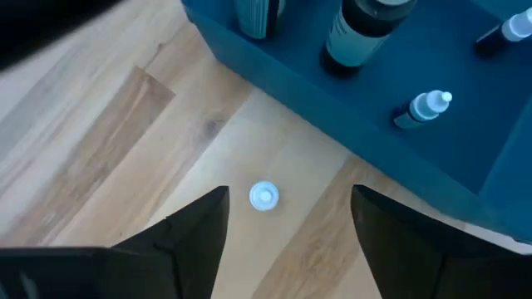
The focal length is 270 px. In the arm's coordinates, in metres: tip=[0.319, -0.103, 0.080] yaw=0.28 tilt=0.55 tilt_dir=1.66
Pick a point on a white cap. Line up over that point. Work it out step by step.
White cap: at (263, 192)
Spot straight below the gripper: (276, 200)
Offset right in the image ≈ -0.008 m
Offset up in the image ≈ 0.004 m
Image right, in the arm's axes = (cos(yaw), sin(yaw)) = (cos(0.28), sin(0.28)) = (0.961, 0.276)
Image up, in the arm's axes = (-sin(yaw), cos(yaw)) = (-0.276, 0.961)
Move = offset right · image right + offset up · image up = -0.008 · (0.961, 0.276) + 0.004 · (-0.276, 0.961) = (-0.009, 0.002) m
Target = tip + move = (0.319, -0.103) + (-0.009, 0.002) = (0.310, -0.101) m
Length of the move = √((-0.009)² + 0.002²) = 0.009 m
Lined up to begin with (within 0.02 m)? 0.009 < 0.02, so yes
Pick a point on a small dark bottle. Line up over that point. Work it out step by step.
Small dark bottle: at (512, 31)
Spot straight below the gripper: (276, 200)
Offset right in the image ≈ 0.169 m
Offset up in the image ≈ 0.117 m
Image right, in the arm's axes = (cos(yaw), sin(yaw)) = (cos(0.28), sin(0.28)) = (0.961, 0.276)
Image up, in the arm's axes = (-sin(yaw), cos(yaw)) = (-0.276, 0.961)
Move = offset right · image right + offset up · image up = 0.169 · (0.961, 0.276) + 0.117 · (-0.276, 0.961) = (0.130, 0.159) m
Target = tip + move = (0.319, -0.103) + (0.130, 0.159) = (0.449, 0.056) m
Length of the move = √(0.130² + 0.159²) = 0.205 m
Lined up to begin with (within 0.02 m)? 0.205 ≥ 0.02, so no
